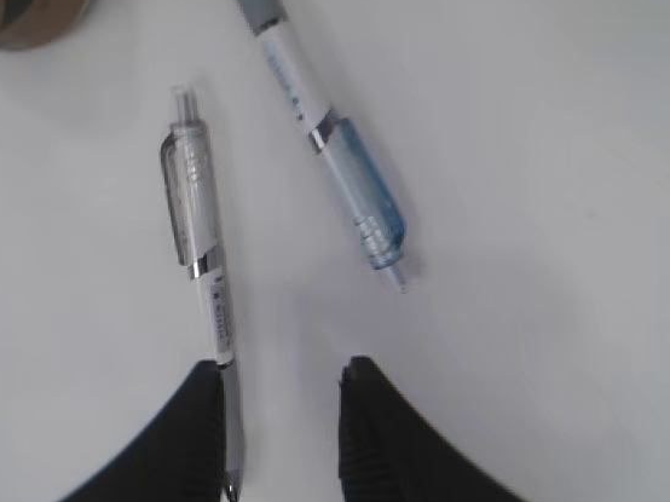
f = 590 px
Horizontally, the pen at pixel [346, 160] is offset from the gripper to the right.
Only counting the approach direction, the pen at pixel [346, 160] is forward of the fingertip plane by 8.6 centimeters.
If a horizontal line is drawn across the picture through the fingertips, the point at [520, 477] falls below it.
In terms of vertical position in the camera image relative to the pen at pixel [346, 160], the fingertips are further down.
